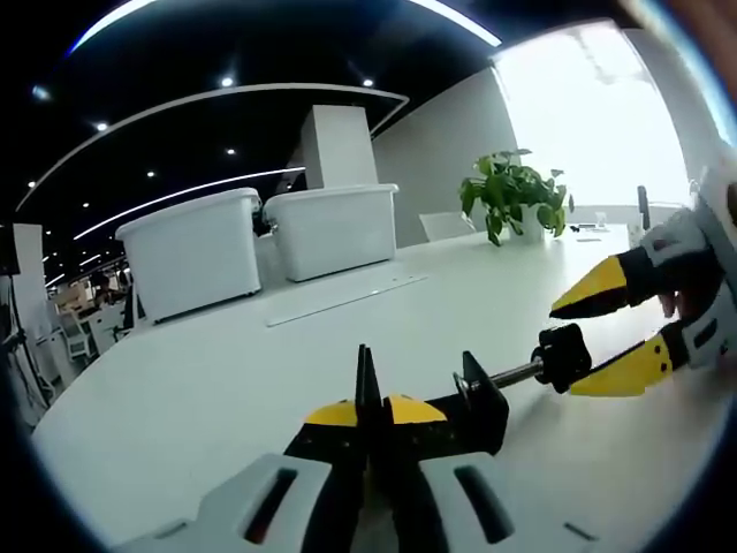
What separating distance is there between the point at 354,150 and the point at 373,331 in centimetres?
299.8

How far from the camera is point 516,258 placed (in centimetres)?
48.2

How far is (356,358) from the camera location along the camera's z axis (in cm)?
20.7

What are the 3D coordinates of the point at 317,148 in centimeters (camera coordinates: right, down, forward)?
(-70.5, -158.6, 254.7)

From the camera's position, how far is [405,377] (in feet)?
0.550

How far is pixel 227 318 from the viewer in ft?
1.347

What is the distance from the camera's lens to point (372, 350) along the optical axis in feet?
0.712

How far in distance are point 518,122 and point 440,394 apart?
2688 mm

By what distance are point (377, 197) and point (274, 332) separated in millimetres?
533

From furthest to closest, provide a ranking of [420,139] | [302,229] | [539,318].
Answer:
[420,139]
[302,229]
[539,318]

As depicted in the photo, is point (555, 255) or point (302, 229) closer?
point (555, 255)

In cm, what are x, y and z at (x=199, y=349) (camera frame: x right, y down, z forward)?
(-25.1, 9.9, 26.8)

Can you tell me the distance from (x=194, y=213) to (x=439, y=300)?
0.580m

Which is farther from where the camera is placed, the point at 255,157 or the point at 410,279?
the point at 255,157

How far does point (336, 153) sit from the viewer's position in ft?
8.619

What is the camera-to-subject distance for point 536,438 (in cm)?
8.1

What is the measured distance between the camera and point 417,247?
1.050 metres
